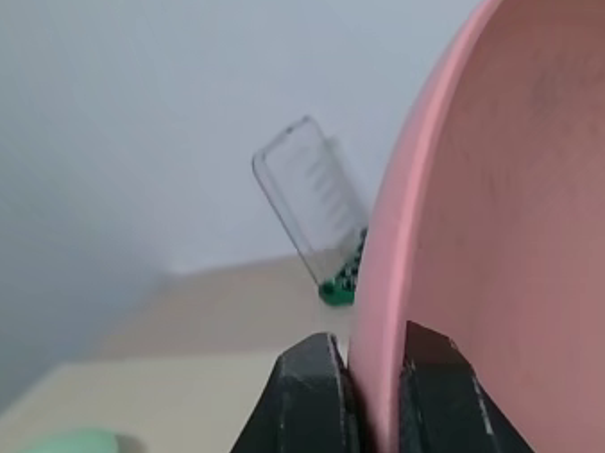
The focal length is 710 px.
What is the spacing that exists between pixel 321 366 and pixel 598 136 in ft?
0.354

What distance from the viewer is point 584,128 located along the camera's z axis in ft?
0.502

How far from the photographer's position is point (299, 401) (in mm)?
70

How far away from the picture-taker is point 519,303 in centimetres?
13.2

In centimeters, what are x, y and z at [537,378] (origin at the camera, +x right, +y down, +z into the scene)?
(4.4, 2.9, 13.1)

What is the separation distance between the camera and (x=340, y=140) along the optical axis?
0.738 m

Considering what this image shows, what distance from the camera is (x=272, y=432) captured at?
6.8 cm

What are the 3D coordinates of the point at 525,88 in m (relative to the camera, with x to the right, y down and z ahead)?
(0.042, -0.025, 0.136)

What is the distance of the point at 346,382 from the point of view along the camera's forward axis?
7.4 cm

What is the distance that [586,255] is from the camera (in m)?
0.151

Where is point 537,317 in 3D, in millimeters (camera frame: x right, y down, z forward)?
(45, 18, 135)

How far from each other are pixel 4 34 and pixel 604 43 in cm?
89.3

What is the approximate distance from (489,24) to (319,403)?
0.069m

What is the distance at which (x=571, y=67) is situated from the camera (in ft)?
0.478

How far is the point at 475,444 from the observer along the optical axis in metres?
0.065
